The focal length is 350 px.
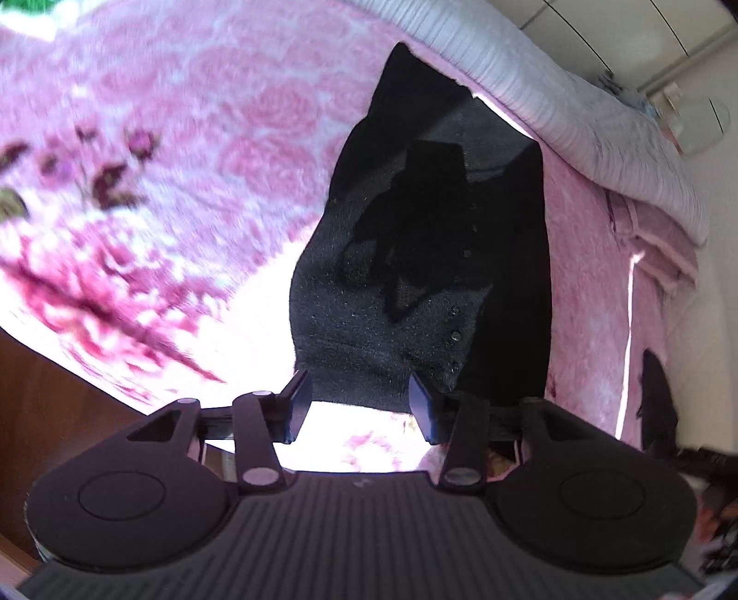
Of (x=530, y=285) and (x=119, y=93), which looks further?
(x=530, y=285)

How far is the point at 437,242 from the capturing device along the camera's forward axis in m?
0.420

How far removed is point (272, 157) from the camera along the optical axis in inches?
13.85

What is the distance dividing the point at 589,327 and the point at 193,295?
0.675 m

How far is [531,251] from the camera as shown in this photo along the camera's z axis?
1.714 feet

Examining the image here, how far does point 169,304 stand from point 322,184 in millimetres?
210

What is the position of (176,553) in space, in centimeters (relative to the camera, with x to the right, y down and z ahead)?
(-2.8, 4.0, 3.6)

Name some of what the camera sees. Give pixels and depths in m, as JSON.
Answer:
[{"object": "pink floral blanket", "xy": [185, 153], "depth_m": 0.300}, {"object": "black garment", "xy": [429, 259], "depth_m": 0.404}]

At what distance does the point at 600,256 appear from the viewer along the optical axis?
708 millimetres

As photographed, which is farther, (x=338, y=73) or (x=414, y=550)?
(x=338, y=73)

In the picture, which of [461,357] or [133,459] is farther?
[461,357]

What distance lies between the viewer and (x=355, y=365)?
32.4 centimetres

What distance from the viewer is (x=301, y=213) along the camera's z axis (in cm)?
34.6

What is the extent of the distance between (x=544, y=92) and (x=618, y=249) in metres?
0.501

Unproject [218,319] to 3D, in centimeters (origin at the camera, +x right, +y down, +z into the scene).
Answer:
(-12.0, 2.0, 27.5)

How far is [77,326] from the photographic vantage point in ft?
0.694

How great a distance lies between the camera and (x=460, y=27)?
0.570 m

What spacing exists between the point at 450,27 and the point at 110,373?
84.5cm
